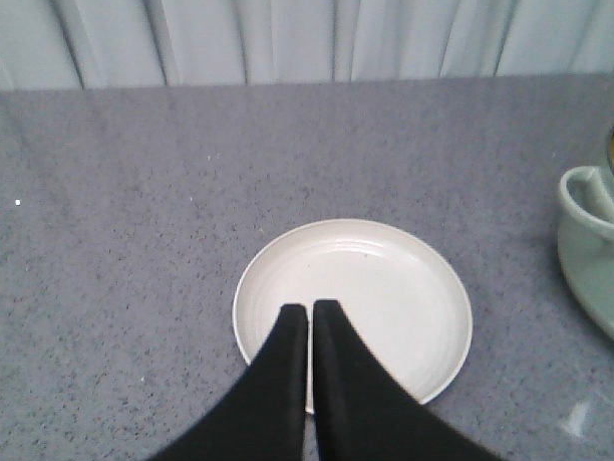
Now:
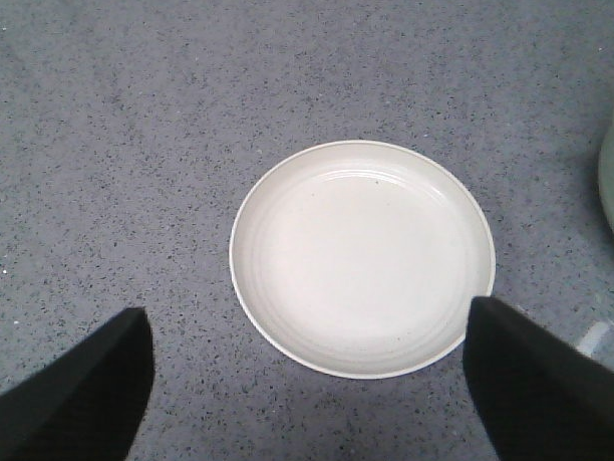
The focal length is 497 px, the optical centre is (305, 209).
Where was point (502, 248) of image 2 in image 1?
[479, 312]
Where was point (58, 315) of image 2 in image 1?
[72, 369]
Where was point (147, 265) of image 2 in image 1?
[156, 325]
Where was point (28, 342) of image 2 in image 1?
[38, 394]
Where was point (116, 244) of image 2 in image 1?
[129, 307]
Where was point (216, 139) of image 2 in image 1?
[223, 220]
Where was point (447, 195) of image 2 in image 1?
[428, 264]
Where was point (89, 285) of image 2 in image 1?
[101, 342]
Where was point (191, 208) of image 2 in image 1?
[198, 277]
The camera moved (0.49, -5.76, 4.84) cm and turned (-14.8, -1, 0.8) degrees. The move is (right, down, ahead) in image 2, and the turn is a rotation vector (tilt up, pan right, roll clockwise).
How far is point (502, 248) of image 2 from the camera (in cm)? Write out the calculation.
In image 1: (479, 312)
Lens distortion: small
With the camera's turn undone = (479, 312) rotated by (14.8, 1, -0.8) degrees = (486, 180)
Disparity in y = 180 - 248 = -68 px
Pixels from centre = 180 - 209 = -29 px
Depth = (focal length * move down - pixels from centre * move ahead) / disparity = (497 * (-5.76) - (-29) * 4.84) / (-68) = (-2862.72 - (-140.36)) / (-68) = -2722.36 / (-68) = 40.0 cm
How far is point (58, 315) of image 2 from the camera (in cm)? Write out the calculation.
In image 1: (72, 369)
Lens distortion: small
With the camera's turn undone = (72, 369) rotated by (14.8, 1, -0.8) degrees = (94, 238)
Disparity in y = 238 - 315 = -77 px
Pixels from centre = 238 - 209 = 29 px
Depth = (focal length * move down - pixels from centre * move ahead) / disparity = (497 * (-5.76) - 29 * 4.84) / (-77) = (-2862.72 - 140.36) / (-77) = -3003.08 / (-77) = 39.0 cm
